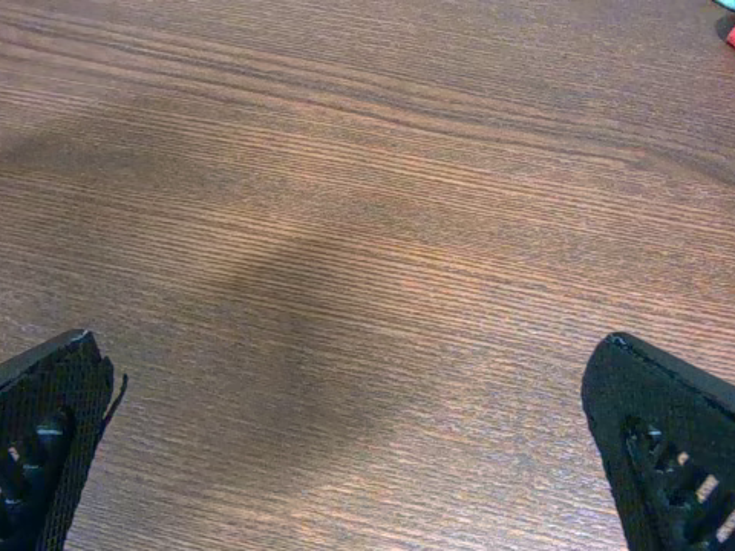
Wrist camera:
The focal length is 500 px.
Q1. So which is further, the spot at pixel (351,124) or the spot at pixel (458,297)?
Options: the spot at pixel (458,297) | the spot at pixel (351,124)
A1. the spot at pixel (351,124)

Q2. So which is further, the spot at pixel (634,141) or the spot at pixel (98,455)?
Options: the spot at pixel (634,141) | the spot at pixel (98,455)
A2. the spot at pixel (634,141)

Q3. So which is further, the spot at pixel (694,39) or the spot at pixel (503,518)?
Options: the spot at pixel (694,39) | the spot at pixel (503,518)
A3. the spot at pixel (694,39)

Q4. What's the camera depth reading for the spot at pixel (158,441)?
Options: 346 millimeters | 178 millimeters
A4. 178 millimeters

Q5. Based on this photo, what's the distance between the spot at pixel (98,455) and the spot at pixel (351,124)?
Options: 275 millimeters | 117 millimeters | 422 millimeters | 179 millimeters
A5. 179 millimeters

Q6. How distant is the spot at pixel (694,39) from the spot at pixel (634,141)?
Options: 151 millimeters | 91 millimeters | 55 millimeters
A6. 91 millimeters

